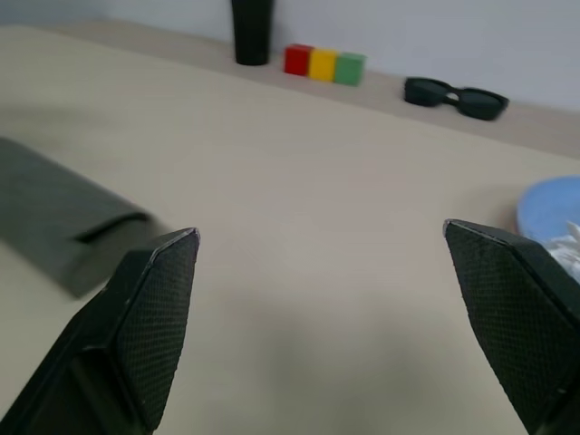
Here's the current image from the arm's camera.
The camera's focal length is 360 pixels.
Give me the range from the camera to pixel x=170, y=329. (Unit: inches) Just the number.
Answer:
3.1
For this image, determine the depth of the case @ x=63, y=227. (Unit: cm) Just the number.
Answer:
19.7
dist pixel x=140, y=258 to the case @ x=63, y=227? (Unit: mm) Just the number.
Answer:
155
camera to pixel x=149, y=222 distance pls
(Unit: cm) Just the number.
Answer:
22.4
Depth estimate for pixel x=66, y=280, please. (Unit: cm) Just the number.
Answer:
18.6
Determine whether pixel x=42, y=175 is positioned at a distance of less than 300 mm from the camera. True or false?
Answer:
True
